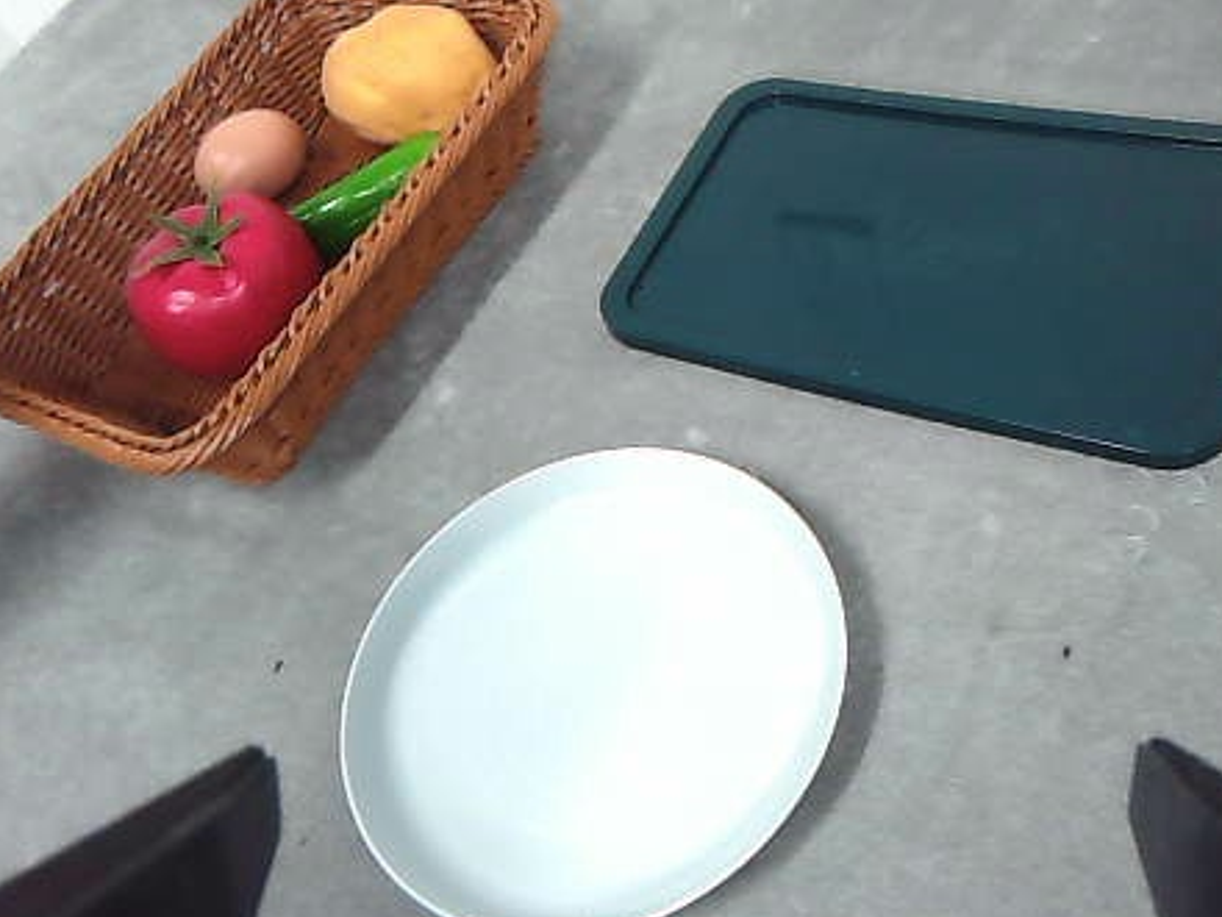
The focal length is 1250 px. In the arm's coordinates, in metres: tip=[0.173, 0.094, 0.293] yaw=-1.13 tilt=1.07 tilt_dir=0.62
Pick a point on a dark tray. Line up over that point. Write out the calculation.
Dark tray: pixel (976, 262)
Spot straight below the gripper: below the image
Gap right in the image ≈ 0.033 m
Gap up in the image ≈ 0.334 m
Image right, in the arm's axes = (cos(yaw), sin(yaw)) = (cos(-1.13), sin(-1.13)) = (0.427, -0.904)
Image up, in the arm's axes = (-sin(yaw), cos(yaw)) = (0.904, 0.427)
Move = gap right × image right + gap up × image up = 0.033 × (0.427, -0.904) + 0.334 × (0.904, 0.427) = (0.316, 0.113) m
Goal = tip + move = (0.173, 0.094) + (0.316, 0.113) = (0.489, 0.207) m
Length of the move = √(0.316² + 0.113²) = 0.336 m
Already lined up (within 0.02 m)? 0.336 ≥ 0.02, so no
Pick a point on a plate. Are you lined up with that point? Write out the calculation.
Plate: pixel (595, 690)
Spot straight below the gripper: below the image
Gap right in the image ≈ -0.125 m
Gap up in the image ≈ 0.165 m
Image right, in the arm's axes = (cos(yaw), sin(yaw)) = (cos(-1.13), sin(-1.13)) = (0.427, -0.904)
Image up, in the arm's axes = (-sin(yaw), cos(yaw)) = (0.904, 0.427)
Move = gap right × image right + gap up × image up = -0.125 × (0.427, -0.904) + 0.165 × (0.904, 0.427) = (0.096, 0.183) m
Goal = tip + move = (0.173, 0.094) + (0.096, 0.183) = (0.269, 0.277) m
Length of the move = √(0.096² + 0.183²) = 0.207 m
Lined up (within 0.02 m)? 0.207 ≥ 0.02, so no
